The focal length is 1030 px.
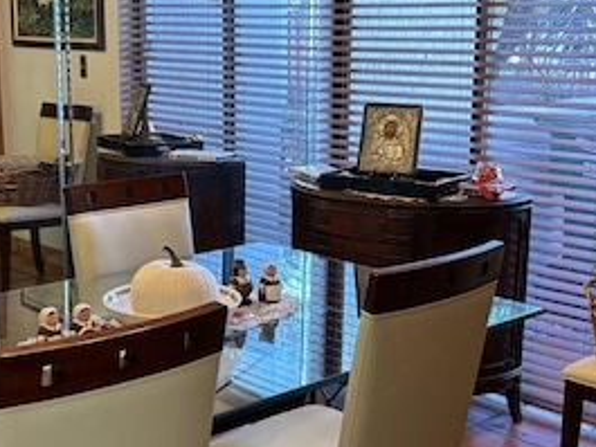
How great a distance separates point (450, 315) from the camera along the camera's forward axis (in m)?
2.15

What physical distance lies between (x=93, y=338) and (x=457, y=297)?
2.93ft

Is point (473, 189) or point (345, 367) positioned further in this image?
point (473, 189)

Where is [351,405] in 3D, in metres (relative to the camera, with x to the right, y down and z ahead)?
(0.11, 0.36, 2.04)

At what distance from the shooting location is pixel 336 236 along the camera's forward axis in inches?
151

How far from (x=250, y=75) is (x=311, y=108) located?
31cm

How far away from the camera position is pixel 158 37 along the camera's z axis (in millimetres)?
4170

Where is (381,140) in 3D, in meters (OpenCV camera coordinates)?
(0.32, -0.32, 3.95)

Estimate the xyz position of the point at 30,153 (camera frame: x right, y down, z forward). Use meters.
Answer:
(-1.03, -0.27, 3.92)

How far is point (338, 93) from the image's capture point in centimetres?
448

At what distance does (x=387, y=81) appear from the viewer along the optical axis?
4.29 m

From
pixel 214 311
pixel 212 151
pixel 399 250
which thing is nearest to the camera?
pixel 214 311

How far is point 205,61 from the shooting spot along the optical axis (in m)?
4.40

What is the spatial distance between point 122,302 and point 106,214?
61 cm

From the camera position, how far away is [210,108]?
446 cm

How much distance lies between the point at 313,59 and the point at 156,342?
122 inches

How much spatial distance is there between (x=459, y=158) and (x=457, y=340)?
1973mm

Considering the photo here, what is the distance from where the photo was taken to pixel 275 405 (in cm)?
223

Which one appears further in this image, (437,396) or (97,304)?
(97,304)

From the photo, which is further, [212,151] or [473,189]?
[212,151]

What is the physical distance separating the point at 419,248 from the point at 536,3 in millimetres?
1007

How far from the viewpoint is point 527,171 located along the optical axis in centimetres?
390

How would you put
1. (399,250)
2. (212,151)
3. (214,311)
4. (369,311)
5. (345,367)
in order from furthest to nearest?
1. (212,151)
2. (399,250)
3. (345,367)
4. (369,311)
5. (214,311)
